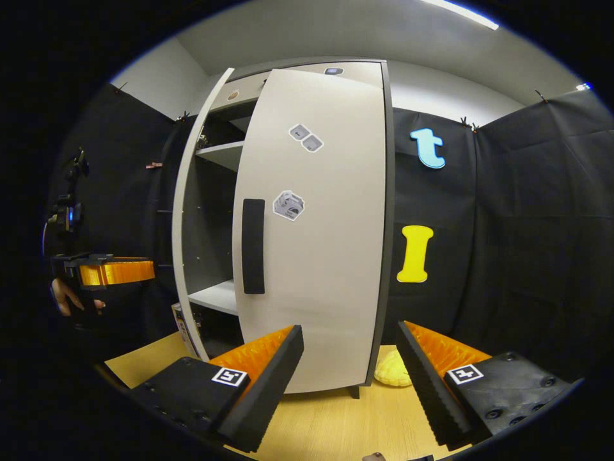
- Is the point at column 344, row 171 or the point at column 419, row 363 the nearer one?
a. the point at column 419, row 363
b. the point at column 344, row 171
- a. the point at column 419, row 363
- From the viewpoint of this shot, is the point at column 201, row 273 under 43 centimetres away?
a. No
b. Yes
- a. No
- How far from the camera would you say the point at column 463, row 260 is?
a. 58 centimetres
b. 85 centimetres
- b. 85 centimetres
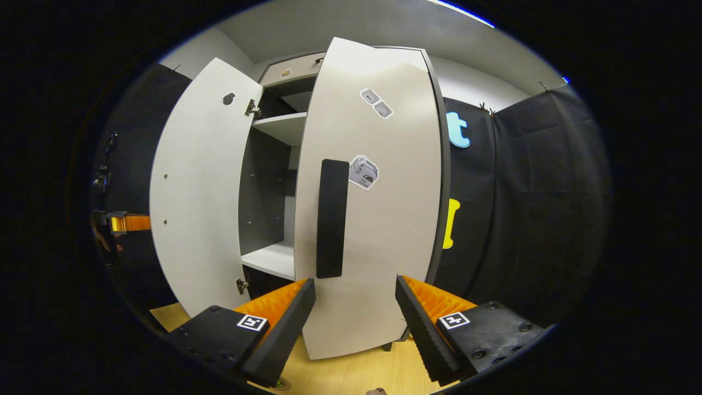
- Is the point at column 265, row 107 or the point at column 215, row 255 the nearer one?
a. the point at column 265, row 107
b. the point at column 215, row 255
- b. the point at column 215, row 255
- From the viewpoint of this shot, is the point at column 264, row 95 under 20 centimetres away?
a. No
b. Yes
- a. No
- How far from the camera would you say the point at column 300, row 111 is?
a. 133 centimetres
b. 274 centimetres
c. 64 centimetres
- c. 64 centimetres
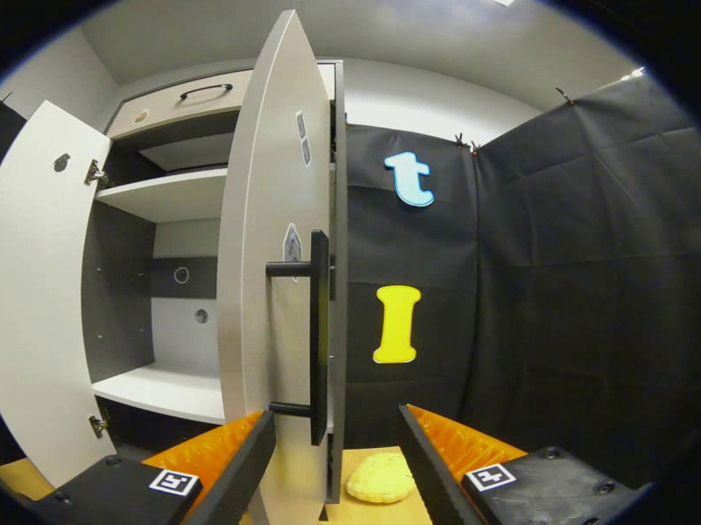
- Is the point at column 432, row 258 or the point at column 211, row 154 the nearer one?
a. the point at column 211, row 154
b. the point at column 432, row 258
- a. the point at column 211, row 154
- From the viewpoint of this shot, is the point at column 466, row 293 under 50 centimetres away?
a. No
b. Yes
- a. No
- How far from the camera would you say the point at column 123, row 361 is?
a. 76 centimetres
b. 130 centimetres
c. 223 centimetres
d. 45 centimetres
- d. 45 centimetres
